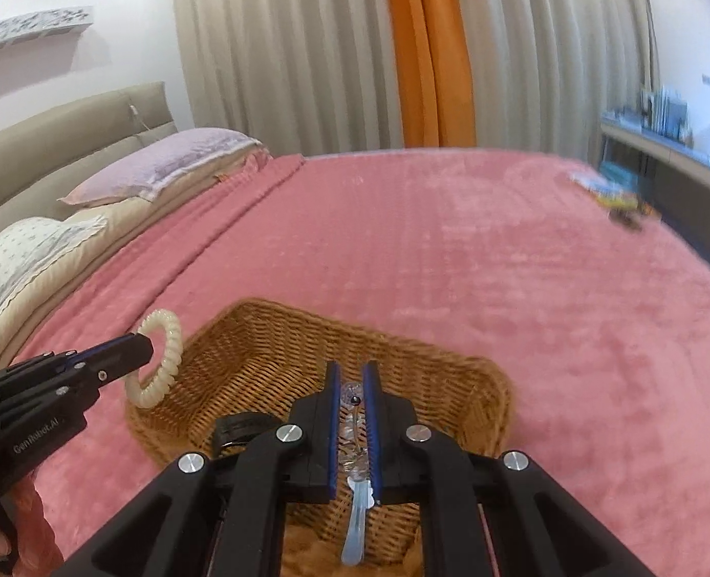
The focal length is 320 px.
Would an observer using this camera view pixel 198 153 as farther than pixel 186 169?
Yes

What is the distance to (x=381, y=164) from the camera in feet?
3.30

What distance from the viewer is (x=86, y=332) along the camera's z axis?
39.3 centimetres

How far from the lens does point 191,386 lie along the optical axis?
0.27 meters

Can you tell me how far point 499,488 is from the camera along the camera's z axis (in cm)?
5.8

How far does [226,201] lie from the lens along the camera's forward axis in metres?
0.85

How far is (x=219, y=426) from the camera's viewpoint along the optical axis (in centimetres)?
17.3

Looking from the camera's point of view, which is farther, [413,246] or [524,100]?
[524,100]

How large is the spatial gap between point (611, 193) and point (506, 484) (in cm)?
94.6

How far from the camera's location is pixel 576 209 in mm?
566

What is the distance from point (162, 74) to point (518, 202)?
210.4 centimetres

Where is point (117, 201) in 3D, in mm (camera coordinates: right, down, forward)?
(-667, -250, 682)

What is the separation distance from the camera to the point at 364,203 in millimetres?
694

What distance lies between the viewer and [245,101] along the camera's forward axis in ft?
5.56

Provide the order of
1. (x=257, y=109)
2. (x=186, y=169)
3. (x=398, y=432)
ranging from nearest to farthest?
(x=398, y=432)
(x=186, y=169)
(x=257, y=109)

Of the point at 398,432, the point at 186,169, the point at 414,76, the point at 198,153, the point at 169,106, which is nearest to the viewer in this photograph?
the point at 398,432

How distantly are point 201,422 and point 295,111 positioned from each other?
6.173 ft

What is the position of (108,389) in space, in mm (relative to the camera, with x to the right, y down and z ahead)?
(-323, 130, 303)

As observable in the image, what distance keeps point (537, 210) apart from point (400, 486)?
0.67 m

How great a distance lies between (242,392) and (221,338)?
62 mm

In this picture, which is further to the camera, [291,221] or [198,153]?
[198,153]

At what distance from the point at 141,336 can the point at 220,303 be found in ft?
0.97

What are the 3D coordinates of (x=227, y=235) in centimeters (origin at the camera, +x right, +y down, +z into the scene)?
(-28.1, -11.9, 65.3)
